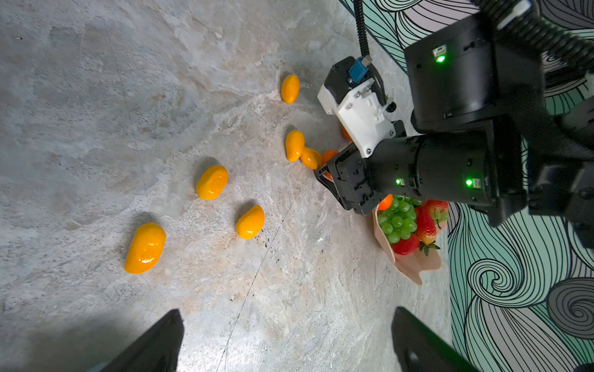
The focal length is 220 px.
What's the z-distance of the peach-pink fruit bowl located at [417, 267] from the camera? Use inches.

I'd say 16.0 in.

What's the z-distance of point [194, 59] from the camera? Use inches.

I'd say 9.2 in.

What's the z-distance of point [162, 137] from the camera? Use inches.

I'd say 8.1 in.

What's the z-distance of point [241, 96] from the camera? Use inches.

I'd say 10.5 in.

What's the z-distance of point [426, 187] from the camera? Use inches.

I'd say 7.6 in.

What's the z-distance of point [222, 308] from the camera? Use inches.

I'd say 8.8 in.

